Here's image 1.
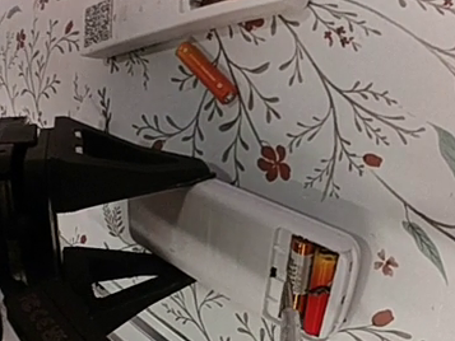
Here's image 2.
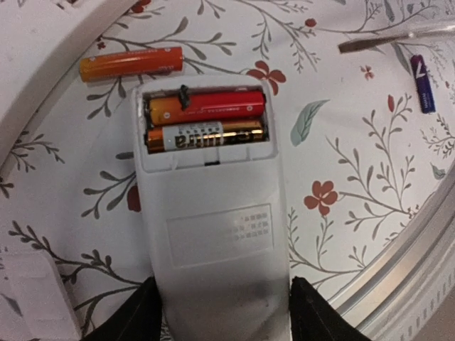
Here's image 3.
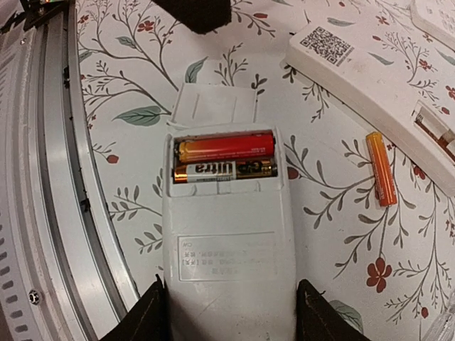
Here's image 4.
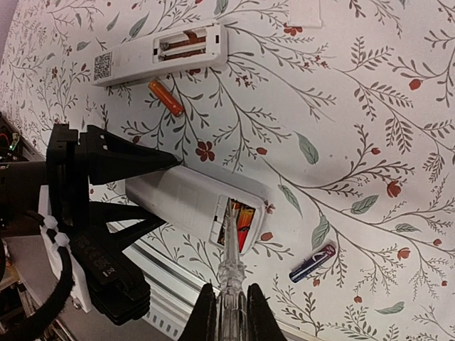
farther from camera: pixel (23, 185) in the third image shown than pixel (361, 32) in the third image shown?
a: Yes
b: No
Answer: b
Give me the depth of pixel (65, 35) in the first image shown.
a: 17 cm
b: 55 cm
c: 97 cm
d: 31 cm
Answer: d
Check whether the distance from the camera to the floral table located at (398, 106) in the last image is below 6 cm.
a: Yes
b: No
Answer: b
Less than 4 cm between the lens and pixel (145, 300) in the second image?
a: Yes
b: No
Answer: b
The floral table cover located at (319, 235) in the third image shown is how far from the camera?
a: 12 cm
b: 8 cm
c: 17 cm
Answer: a
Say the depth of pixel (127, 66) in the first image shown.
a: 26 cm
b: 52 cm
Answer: a
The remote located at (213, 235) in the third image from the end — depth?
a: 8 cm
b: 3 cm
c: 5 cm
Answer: a
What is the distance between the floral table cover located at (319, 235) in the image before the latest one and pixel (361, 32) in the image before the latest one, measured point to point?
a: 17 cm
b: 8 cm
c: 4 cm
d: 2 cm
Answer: a
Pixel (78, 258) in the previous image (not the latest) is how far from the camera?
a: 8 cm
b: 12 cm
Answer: b
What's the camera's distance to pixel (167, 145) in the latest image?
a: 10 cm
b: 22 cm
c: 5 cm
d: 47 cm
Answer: b
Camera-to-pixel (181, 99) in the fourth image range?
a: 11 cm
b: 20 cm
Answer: b
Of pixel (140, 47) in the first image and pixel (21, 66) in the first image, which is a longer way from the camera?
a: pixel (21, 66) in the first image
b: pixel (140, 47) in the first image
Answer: a
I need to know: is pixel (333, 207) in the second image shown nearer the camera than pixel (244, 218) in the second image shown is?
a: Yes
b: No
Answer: b
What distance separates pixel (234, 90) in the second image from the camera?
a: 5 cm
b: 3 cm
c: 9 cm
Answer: c
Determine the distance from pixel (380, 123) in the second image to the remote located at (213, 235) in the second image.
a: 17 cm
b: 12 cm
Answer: b
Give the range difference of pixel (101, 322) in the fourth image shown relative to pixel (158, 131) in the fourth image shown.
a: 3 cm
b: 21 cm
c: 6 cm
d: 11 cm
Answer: d
